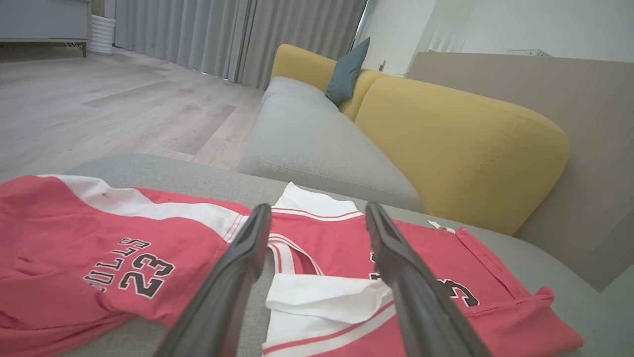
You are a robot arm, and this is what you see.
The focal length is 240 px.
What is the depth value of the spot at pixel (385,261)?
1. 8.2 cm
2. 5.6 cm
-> 1
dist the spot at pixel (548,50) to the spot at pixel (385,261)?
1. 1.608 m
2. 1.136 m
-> 1
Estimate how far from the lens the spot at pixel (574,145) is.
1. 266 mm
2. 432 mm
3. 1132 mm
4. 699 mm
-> 4
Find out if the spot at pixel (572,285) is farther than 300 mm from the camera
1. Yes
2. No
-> 1
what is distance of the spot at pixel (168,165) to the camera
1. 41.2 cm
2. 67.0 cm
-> 1
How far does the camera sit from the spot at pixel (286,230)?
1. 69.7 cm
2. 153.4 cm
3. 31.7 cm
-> 3
